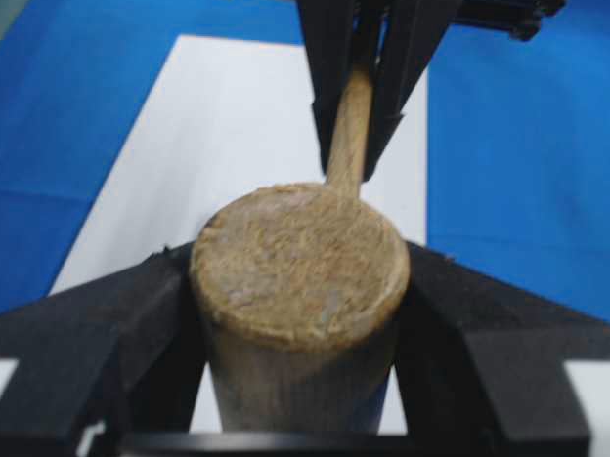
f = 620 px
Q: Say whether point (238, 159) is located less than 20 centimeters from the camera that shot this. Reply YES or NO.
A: NO
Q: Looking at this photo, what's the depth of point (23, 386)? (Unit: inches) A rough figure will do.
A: 4 inches
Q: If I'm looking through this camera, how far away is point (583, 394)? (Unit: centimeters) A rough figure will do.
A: 8 centimeters
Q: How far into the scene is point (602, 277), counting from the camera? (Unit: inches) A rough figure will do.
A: 16 inches
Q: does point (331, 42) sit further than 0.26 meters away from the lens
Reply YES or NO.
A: NO
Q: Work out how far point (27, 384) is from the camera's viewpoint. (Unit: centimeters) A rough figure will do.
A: 9 centimeters
